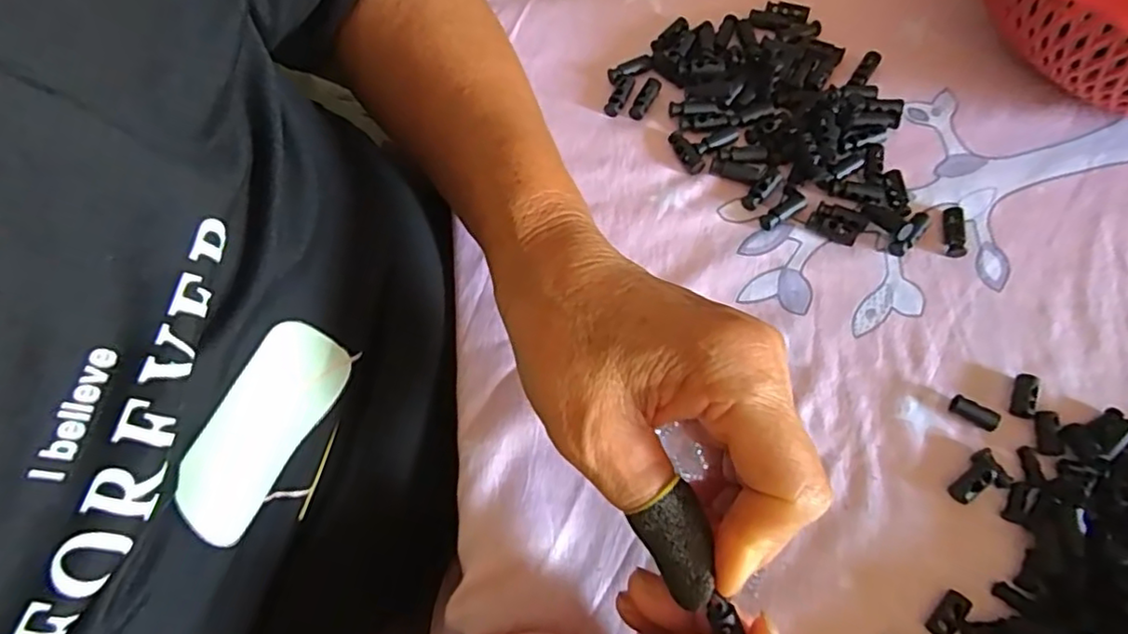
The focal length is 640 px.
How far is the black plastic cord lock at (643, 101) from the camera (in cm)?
35.1
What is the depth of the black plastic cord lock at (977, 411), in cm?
27.8
